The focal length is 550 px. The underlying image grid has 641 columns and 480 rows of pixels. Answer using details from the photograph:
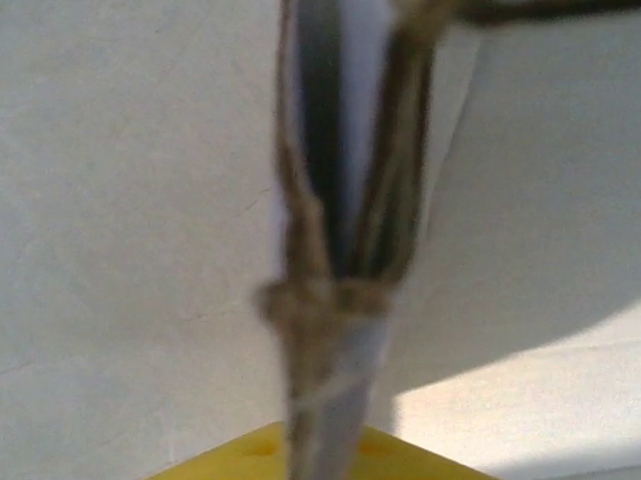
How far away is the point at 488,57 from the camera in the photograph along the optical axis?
13.0cm

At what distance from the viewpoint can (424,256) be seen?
13.2cm

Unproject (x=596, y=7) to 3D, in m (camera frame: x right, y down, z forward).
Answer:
(0.067, -0.057, 0.133)

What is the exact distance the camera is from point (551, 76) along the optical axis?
0.435 feet

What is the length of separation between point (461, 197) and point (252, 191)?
1.98 inches

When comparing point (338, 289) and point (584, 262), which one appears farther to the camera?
point (584, 262)

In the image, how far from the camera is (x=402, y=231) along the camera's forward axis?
128mm

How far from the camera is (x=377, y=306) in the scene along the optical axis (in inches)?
5.05

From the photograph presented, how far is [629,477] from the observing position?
14.7 cm

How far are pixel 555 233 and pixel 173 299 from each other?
95mm

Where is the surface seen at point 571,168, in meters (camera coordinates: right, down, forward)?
(0.062, -0.018, 0.136)

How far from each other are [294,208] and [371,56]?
3.7 cm

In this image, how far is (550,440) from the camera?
14.3 cm

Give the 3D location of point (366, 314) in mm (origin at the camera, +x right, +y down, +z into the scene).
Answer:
(10, 17, 123)

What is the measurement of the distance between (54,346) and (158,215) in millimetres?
38

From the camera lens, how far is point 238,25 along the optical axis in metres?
0.12

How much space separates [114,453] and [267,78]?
94 mm

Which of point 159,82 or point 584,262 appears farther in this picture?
point 584,262

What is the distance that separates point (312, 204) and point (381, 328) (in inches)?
1.44

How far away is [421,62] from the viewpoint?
0.12 m
